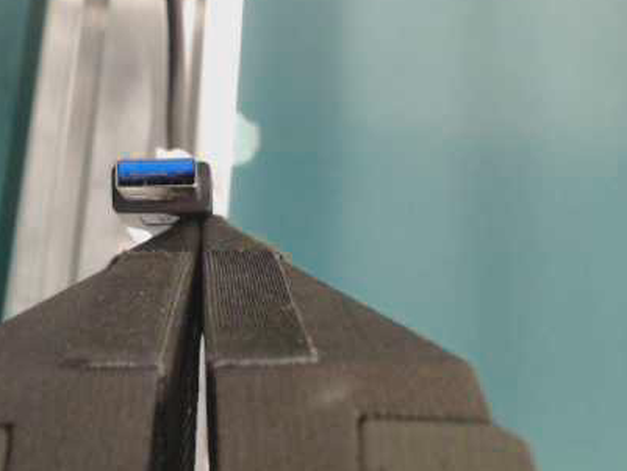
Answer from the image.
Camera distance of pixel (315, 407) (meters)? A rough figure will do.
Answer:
0.08
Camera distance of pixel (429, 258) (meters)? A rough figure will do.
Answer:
0.32
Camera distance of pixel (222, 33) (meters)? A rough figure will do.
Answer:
0.32
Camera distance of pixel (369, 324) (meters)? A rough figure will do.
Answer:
0.10
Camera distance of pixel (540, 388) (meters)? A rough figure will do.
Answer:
0.31
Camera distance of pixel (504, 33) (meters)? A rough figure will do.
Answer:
0.35
